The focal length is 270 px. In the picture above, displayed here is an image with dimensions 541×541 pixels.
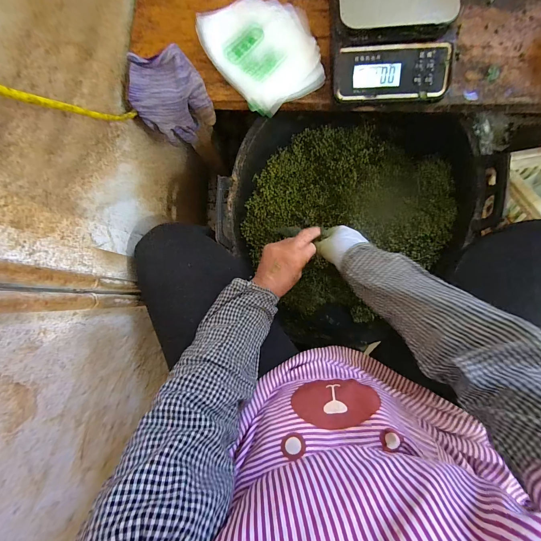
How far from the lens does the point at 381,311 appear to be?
1.196 ft

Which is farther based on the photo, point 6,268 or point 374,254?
point 374,254

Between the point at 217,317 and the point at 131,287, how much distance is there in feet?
0.520

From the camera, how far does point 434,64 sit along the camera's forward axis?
0.351 m

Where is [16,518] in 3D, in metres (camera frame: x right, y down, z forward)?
(-0.248, 0.243, 0.264)

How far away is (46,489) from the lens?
29.8cm

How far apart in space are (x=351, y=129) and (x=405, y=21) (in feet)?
0.836

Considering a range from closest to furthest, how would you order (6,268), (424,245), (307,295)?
(6,268) → (424,245) → (307,295)

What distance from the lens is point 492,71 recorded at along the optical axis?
370mm

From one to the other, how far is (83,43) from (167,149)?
21.0 centimetres

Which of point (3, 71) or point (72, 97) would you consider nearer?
point (3, 71)

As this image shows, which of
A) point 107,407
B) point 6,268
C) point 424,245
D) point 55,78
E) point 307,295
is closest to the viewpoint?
point 6,268

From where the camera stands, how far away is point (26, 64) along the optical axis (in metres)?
0.265

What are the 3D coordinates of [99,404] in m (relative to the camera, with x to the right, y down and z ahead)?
(-0.242, 0.190, 0.382)

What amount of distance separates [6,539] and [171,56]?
1.897ft

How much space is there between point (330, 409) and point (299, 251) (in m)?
0.211

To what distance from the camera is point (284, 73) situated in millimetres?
376

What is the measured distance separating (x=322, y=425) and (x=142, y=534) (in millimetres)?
191

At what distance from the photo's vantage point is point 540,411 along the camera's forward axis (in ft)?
0.659

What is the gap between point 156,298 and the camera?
16.48 inches

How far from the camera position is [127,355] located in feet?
1.466

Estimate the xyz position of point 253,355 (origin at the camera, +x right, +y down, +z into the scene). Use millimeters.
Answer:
(-22, 111, 352)
